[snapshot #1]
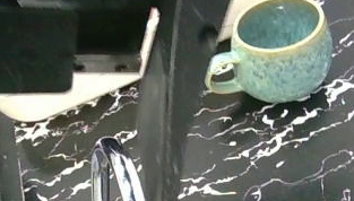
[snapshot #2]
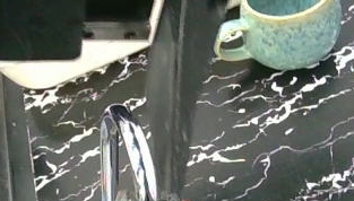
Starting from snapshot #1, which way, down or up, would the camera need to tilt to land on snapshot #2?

down

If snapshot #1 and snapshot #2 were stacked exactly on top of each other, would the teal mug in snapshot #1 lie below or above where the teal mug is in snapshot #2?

below

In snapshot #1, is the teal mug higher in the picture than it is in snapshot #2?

no

